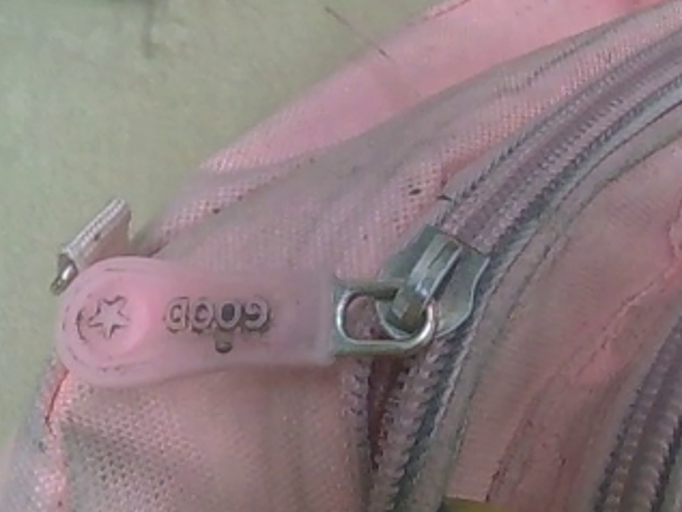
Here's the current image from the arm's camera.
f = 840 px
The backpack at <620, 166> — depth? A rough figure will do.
~12 cm
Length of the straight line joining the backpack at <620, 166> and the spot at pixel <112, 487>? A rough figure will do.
~8 cm
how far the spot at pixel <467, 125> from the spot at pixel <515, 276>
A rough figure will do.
~3 cm
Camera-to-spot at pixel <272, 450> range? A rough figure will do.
~11 cm
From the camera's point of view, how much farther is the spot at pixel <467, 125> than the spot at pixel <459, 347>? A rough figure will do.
~2 cm
